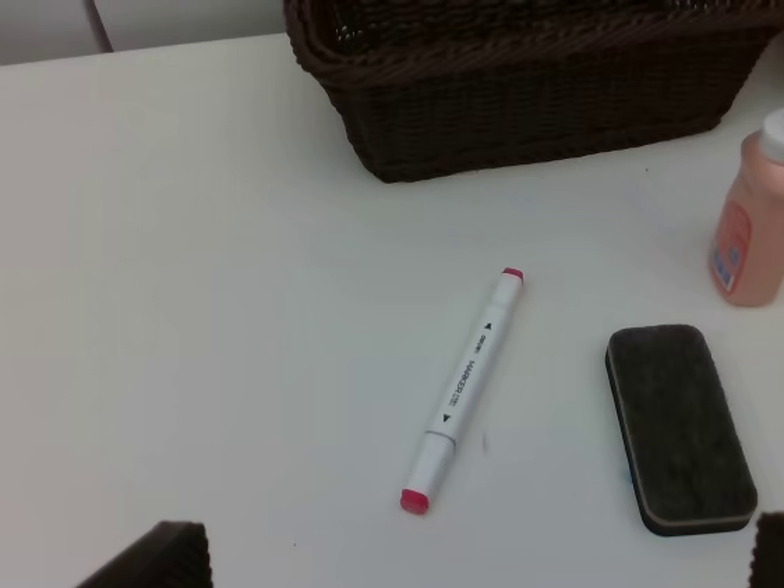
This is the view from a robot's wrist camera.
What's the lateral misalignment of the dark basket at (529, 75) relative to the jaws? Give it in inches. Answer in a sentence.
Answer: The lateral move that lines the hand up with the dark basket at (529, 75) is 1.7 inches right.
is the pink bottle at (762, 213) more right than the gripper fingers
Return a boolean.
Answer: True
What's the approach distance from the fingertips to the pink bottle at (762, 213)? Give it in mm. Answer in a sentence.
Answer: Counting only the direction the gripper points, the pink bottle at (762, 213) is ahead of the jaw tips by 319 millimetres.
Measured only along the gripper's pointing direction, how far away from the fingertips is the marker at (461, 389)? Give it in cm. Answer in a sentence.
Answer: Measured along the approach axis, the fingertips are short of the marker at (461, 389) by 30.2 centimetres.
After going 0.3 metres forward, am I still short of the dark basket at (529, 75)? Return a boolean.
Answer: True
